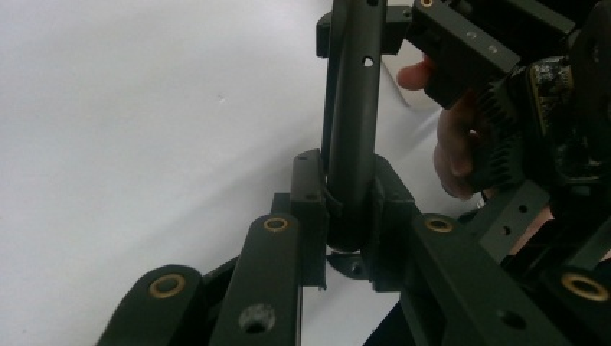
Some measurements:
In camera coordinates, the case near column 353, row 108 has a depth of 9.4 centimeters.
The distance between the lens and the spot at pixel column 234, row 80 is 25.0 centimeters.
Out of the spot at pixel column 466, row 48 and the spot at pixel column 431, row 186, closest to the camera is the spot at pixel column 466, row 48.
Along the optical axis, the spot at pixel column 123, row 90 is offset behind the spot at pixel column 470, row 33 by 8.2 centimeters.
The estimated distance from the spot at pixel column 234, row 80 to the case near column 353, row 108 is 18.0 centimeters.
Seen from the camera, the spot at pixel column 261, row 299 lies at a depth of 5.4 centimeters.
